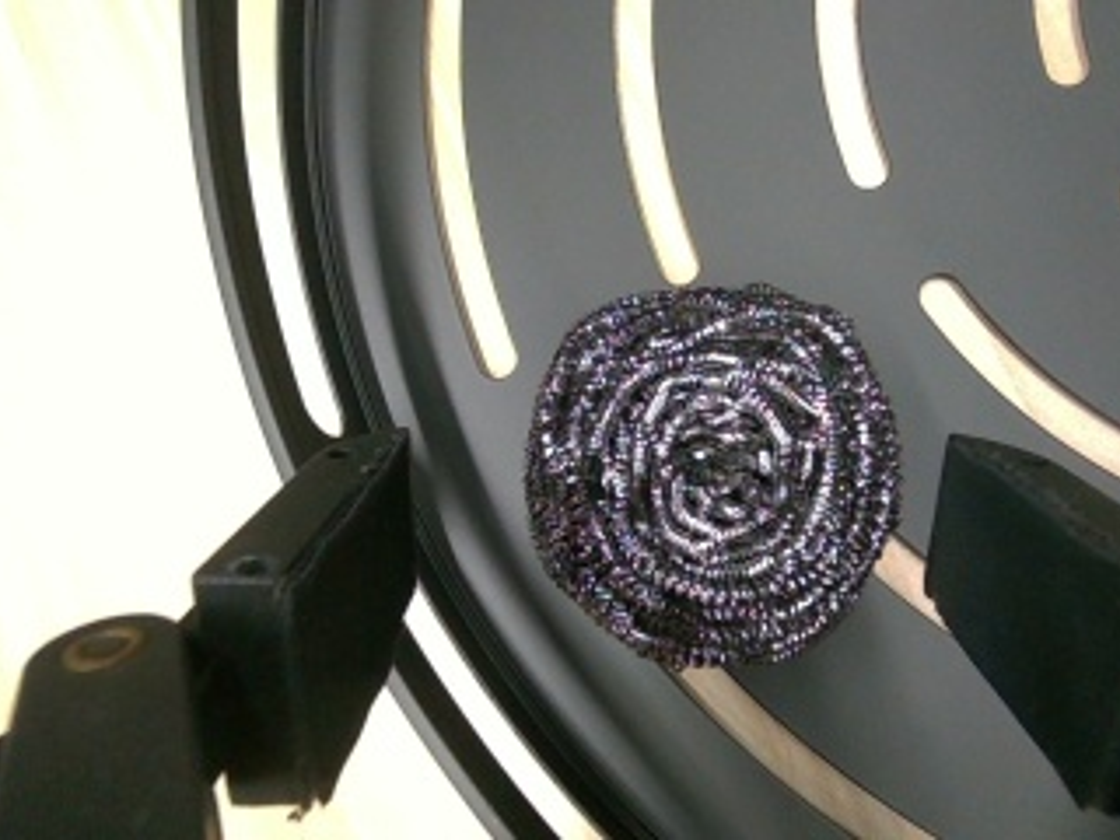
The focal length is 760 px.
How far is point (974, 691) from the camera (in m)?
0.138
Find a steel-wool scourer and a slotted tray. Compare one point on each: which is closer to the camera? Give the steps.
Steel-wool scourer: at (712, 474), depth: about 10.8 cm
Slotted tray: at (978, 159), depth: about 14.4 cm
Comparison: 10.8 < 14.4
Closer to the camera: steel-wool scourer
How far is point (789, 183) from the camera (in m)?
0.149
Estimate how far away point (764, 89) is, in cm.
15.1
